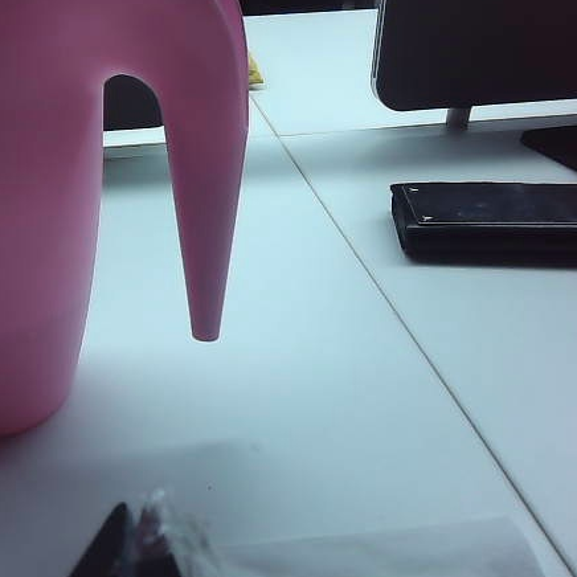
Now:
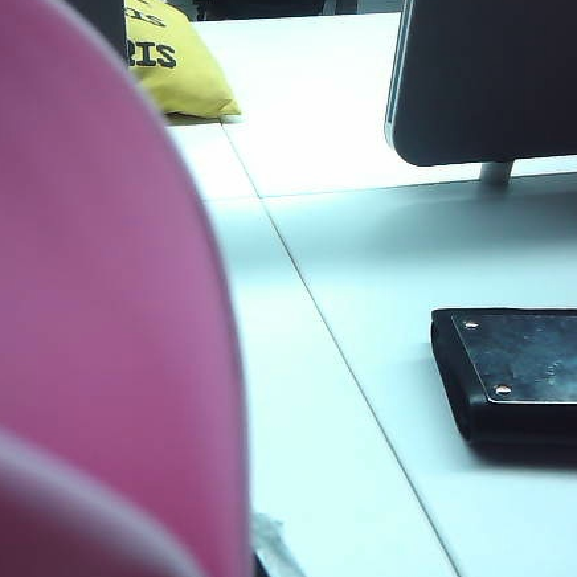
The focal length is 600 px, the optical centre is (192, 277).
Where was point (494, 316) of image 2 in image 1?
[430, 186]
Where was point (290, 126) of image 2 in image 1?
[303, 90]
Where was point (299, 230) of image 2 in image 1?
[306, 154]
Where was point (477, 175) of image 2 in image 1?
[443, 119]
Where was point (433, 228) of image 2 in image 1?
[406, 151]
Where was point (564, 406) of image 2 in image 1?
[466, 225]
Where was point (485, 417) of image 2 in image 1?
[414, 234]
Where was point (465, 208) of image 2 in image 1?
[433, 140]
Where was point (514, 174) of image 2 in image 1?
[472, 118]
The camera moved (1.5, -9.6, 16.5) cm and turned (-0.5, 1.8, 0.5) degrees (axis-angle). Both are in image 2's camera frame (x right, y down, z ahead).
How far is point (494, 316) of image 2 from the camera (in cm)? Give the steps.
Same point in image 1: (430, 186)
Lens distortion: small
Corrected for the turn = (430, 186) rotated by (0.5, -1.8, -0.5) degrees = (408, 180)
Disparity in y = 180 - 316 = -136 px
Pixels from centre = 180 - 277 = -97 px
Depth = (focal length * move down - pixels from centre * move ahead) / disparity = (600 * (-9.6) - (-97) * 16.5) / (-136) = (-5760 - (-1600.5)) / (-136) = -4159.5 / (-136) = 30.6 cm
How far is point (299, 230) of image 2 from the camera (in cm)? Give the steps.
Same point in image 1: (306, 154)
Lens distortion: small
Corrected for the turn = (306, 154) rotated by (0.5, -1.8, -0.5) degrees = (286, 148)
Disparity in y = 148 - 230 = -82 px
Pixels from centre = 148 - 277 = -129 px
Depth = (focal length * move down - pixels from centre * move ahead) / disparity = (600 * (-9.6) - (-129) * 16.5) / (-82) = (-5760 - (-2128.5)) / (-82) = -3631.5 / (-82) = 44.3 cm
